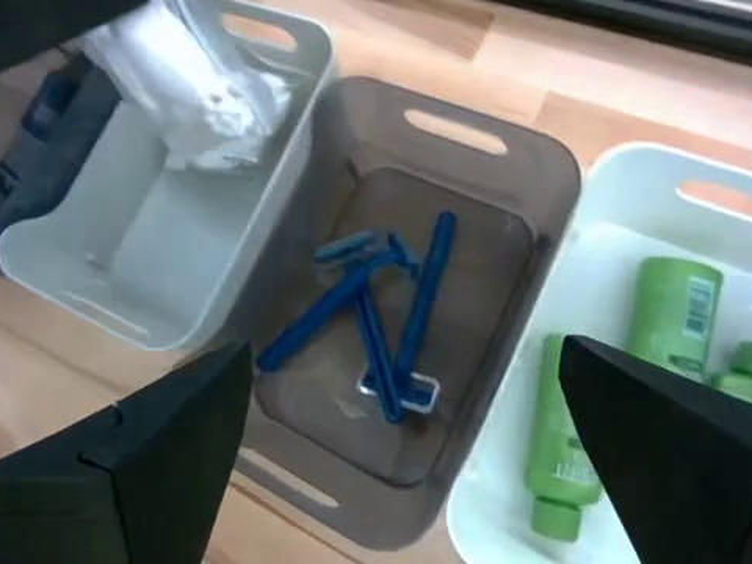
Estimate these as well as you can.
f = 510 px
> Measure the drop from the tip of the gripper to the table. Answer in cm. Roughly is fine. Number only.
19
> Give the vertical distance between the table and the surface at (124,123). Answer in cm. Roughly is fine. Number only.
5
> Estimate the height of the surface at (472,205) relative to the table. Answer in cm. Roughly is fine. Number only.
0
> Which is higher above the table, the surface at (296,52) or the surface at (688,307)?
surface at (296,52)
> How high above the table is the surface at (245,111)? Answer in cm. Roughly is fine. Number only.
5
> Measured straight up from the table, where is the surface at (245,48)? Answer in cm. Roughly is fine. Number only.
5
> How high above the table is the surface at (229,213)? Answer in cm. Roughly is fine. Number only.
0
